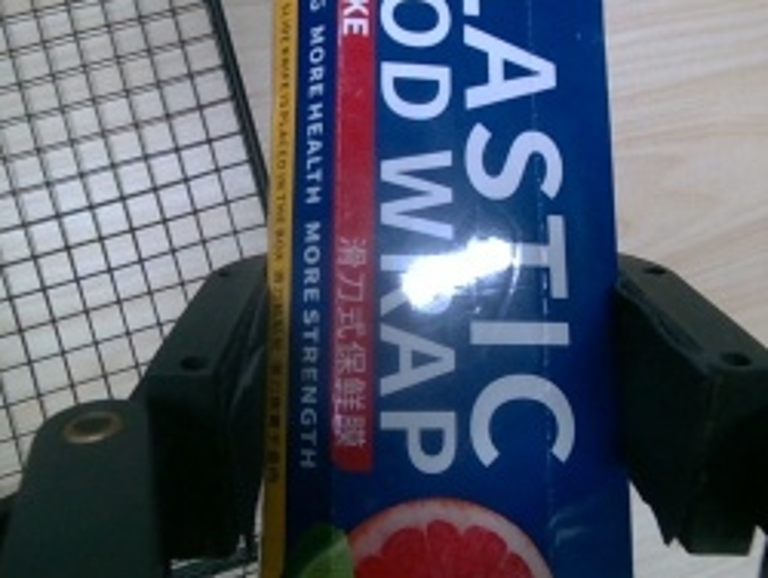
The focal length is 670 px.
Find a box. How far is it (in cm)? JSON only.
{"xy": [446, 499], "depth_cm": 8.0}
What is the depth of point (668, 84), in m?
0.28
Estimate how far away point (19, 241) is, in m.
0.26
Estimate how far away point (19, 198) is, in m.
0.26
